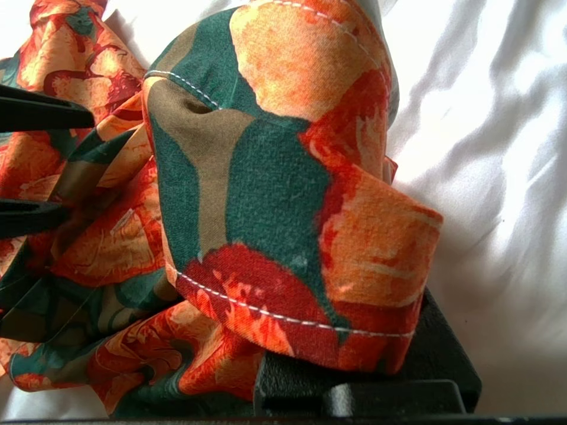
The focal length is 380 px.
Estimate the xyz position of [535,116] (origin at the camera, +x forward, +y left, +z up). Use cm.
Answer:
(17.9, -12.6, 4.8)

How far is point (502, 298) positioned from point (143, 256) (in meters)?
0.178

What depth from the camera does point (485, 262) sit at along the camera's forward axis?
0.565 feet

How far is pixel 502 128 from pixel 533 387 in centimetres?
12.2

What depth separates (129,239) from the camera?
0.207m

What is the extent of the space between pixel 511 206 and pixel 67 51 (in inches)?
12.17

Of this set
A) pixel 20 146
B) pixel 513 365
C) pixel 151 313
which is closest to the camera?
pixel 513 365

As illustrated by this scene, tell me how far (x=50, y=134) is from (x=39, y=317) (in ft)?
0.383

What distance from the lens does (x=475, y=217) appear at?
0.587 ft

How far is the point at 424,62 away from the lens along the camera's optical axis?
0.212 meters

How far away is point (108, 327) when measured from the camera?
7.99 inches

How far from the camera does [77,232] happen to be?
0.732 ft

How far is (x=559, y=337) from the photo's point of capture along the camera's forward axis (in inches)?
6.00

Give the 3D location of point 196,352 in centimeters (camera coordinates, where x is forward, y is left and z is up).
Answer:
(16.9, 3.8, -6.2)

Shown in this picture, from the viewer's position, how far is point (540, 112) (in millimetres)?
179

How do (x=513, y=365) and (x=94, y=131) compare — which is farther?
(x=94, y=131)

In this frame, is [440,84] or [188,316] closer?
[188,316]

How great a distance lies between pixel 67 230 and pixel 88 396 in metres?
0.100

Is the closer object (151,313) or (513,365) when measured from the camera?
(513,365)

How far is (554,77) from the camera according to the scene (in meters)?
0.180

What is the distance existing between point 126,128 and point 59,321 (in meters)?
0.114

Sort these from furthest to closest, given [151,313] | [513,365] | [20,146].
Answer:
[20,146] → [151,313] → [513,365]

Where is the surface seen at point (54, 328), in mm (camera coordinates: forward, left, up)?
(215, 125, -64)
